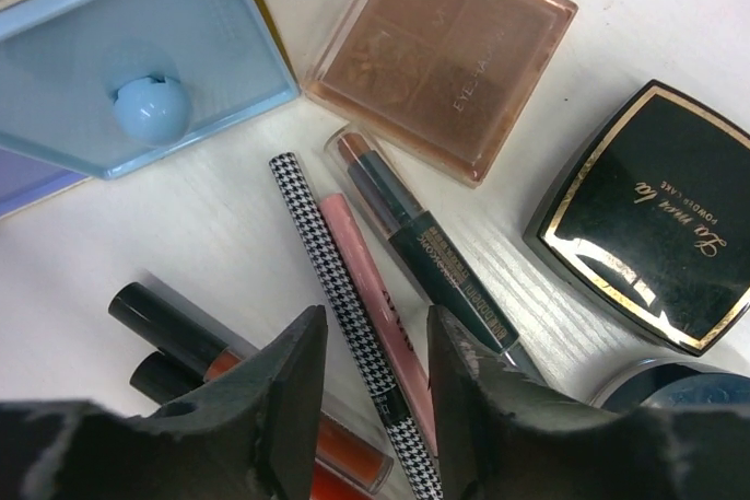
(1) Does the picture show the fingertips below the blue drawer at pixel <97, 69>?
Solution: yes
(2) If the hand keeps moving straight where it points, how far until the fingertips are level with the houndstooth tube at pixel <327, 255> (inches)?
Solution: 0.7
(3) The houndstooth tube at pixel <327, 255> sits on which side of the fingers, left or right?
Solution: left
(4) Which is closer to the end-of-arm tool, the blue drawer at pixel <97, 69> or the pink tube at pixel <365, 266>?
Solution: pink tube
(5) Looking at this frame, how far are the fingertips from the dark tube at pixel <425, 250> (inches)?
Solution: 1.0
